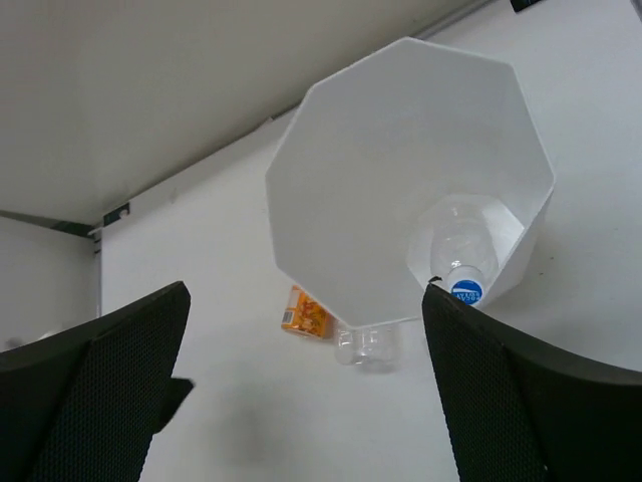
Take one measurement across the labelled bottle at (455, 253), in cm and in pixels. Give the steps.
True size ≈ 8.4 cm
Edge pixels: (430, 253), (496, 253)
Size in the image = 496 − 430 = 66 px
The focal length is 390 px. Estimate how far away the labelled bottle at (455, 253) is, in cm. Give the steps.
Distance = focal length × true size ÷ size in the image = 390 × 8.4 ÷ 66 = 49.6 cm
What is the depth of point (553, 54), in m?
0.514
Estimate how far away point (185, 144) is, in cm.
78.9
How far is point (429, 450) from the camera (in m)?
0.500
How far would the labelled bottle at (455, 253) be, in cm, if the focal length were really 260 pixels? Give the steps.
Distance = focal length × true size ÷ size in the image = 260 × 8.4 ÷ 66 = 33.1 cm
